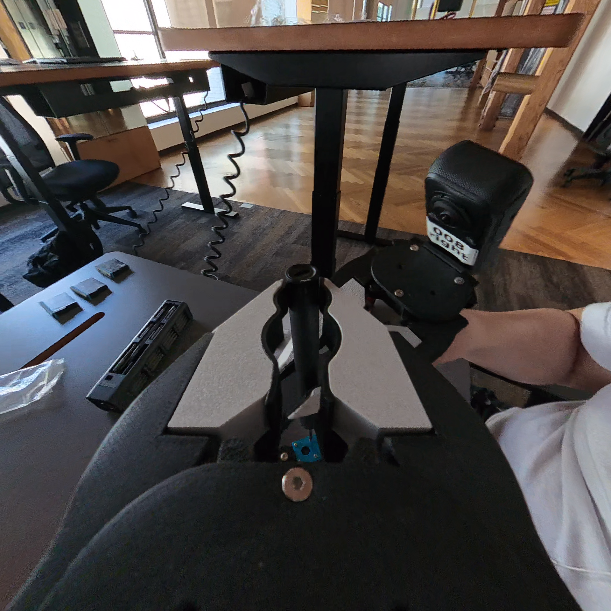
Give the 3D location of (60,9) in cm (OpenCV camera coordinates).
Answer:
(-190.9, -231.3, 200.1)

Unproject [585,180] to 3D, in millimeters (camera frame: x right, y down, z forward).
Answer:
(3026, -1355, 2775)

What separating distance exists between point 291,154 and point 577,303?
337.9cm

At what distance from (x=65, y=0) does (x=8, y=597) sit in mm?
3580

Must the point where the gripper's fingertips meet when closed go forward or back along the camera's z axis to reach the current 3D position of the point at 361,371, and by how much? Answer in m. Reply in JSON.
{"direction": "back", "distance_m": 0.074}

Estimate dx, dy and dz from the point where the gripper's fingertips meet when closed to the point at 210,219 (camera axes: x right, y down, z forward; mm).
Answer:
(-817, -729, 2053)

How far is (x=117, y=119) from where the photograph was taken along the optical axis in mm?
2558

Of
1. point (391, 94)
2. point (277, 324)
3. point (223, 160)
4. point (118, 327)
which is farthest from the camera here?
point (223, 160)

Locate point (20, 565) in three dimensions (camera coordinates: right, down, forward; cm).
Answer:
(-25.4, 23.2, 22.8)

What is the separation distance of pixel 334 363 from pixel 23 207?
11.823 feet

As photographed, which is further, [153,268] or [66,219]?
[66,219]

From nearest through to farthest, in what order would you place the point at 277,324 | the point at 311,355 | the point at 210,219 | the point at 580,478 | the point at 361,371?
the point at 361,371, the point at 277,324, the point at 311,355, the point at 580,478, the point at 210,219

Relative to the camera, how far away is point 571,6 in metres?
2.05

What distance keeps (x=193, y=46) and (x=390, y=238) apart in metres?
1.65

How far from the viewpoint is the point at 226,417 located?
66 millimetres

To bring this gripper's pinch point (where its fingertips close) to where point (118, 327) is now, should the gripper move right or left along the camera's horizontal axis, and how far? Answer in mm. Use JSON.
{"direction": "left", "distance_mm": 312}

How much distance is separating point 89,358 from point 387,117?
1.64 metres

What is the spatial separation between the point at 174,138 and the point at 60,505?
444.1 centimetres

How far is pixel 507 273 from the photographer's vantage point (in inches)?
64.22

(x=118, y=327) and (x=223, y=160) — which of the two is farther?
(x=223, y=160)

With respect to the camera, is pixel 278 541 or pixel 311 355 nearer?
pixel 278 541

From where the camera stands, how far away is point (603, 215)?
85.75 inches

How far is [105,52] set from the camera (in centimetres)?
233.3

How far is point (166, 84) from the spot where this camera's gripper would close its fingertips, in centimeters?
175.7

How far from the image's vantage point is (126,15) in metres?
2.93

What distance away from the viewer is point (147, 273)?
1.746 feet

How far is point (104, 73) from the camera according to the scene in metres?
1.01
